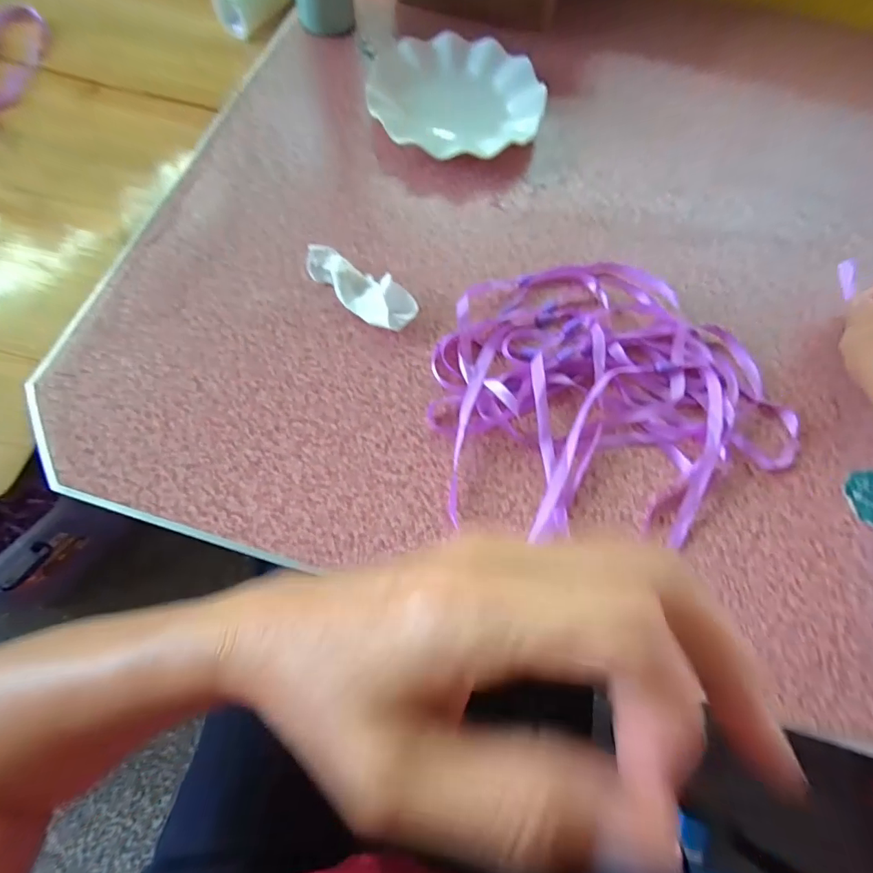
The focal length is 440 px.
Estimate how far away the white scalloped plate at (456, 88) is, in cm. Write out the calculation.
Edges: (365, 96), (547, 96)
Real size: about 19.7 cm
Size in pixels = 547 - 365 = 182 px
Distance from the camera = focal length * real size / size in pixels = 440 * 19.7 / 182 = 47.6 cm
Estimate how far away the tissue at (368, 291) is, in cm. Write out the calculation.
Edges: (307, 247), (412, 320)
Real size: about 11.3 cm
Size in pixels = sqrt((412 - 307)^2 + (320 - 247)^2) = 128 px
Distance from the camera = focal length * real size / size in pixels = 440 * 11.3 / 128 = 38.8 cm
